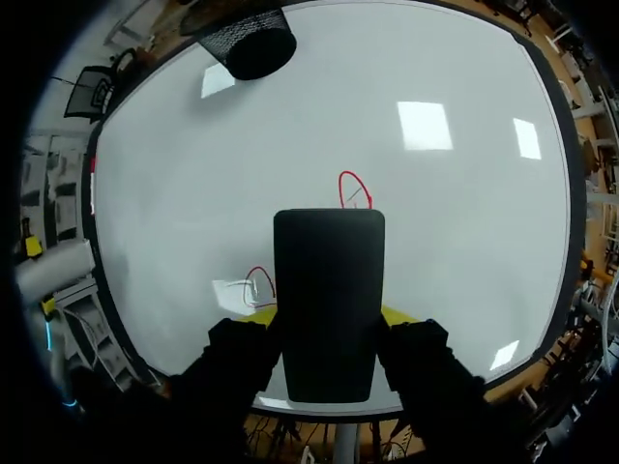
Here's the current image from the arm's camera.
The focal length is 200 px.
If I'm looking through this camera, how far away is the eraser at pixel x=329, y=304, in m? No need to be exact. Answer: 0.09
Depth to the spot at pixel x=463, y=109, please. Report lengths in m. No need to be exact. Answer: 0.14
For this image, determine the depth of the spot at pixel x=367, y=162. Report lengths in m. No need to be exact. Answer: 0.16
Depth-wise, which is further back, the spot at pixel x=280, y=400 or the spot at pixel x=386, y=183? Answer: spot at pixel x=280, y=400
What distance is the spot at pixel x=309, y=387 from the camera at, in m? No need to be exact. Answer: 0.09
